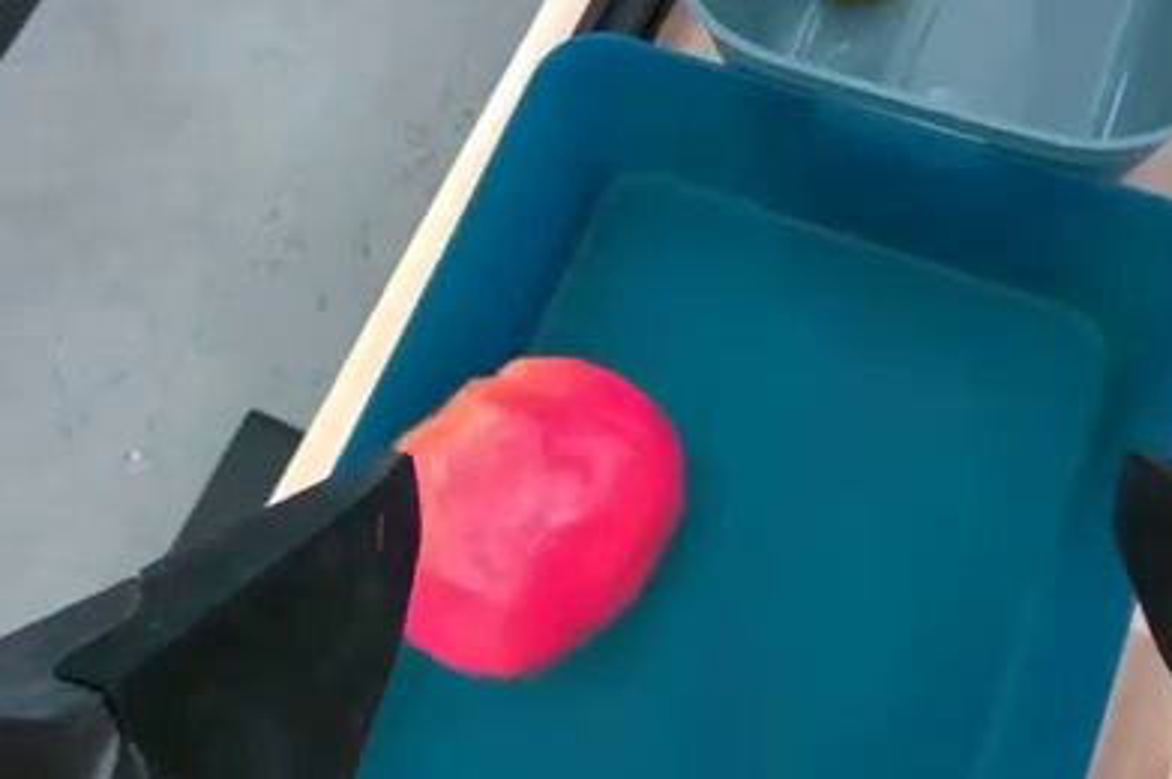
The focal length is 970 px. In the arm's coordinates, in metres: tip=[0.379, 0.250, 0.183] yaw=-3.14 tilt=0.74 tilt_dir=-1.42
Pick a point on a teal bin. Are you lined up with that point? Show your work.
Teal bin: at (972, 426)
Where the gripper would land if lowered vertically: (807, 635)
Offset right in the picture ~ 0.052 m
Offset up in the picture ~ 0.059 m
Picture right, in the arm's axes = (cos(yaw), sin(yaw)) = (cos(-3.14), sin(-3.14)) = (-1.000, -0.002)
Picture up, in the arm's axes = (-sin(yaw), cos(yaw)) = (0.002, -1.000)
Move = offset right * picture right + offset up * picture up = 0.052 * (-1.000, -0.002) + 0.059 * (0.002, -1.000) = (-0.052, -0.059) m
New position = tip + move = (0.379, 0.250) + (-0.052, -0.059) = (0.327, 0.191) m
Length of the move = sqrt((-0.052)**2 + (-0.059)**2) = 0.079 m
Lined up (within 0.02 m)? 0.079 >= 0.02, so no
